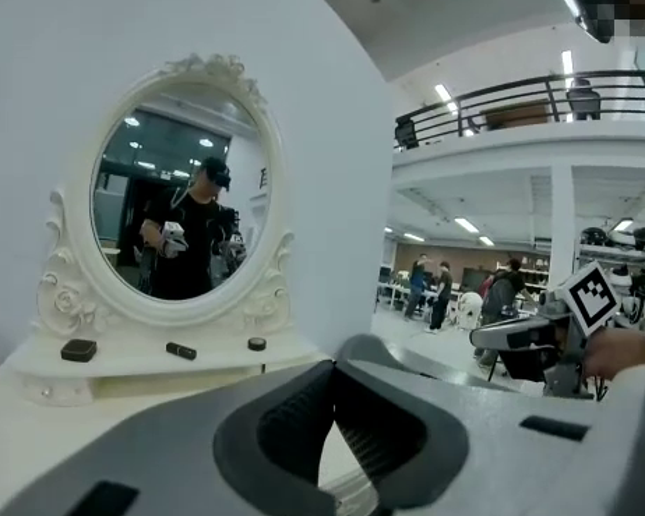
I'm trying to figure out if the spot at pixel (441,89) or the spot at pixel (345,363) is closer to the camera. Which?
the spot at pixel (345,363)
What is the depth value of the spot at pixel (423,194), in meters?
3.7 metres
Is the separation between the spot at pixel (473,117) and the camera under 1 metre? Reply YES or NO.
NO
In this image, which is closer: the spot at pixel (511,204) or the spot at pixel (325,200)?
the spot at pixel (325,200)
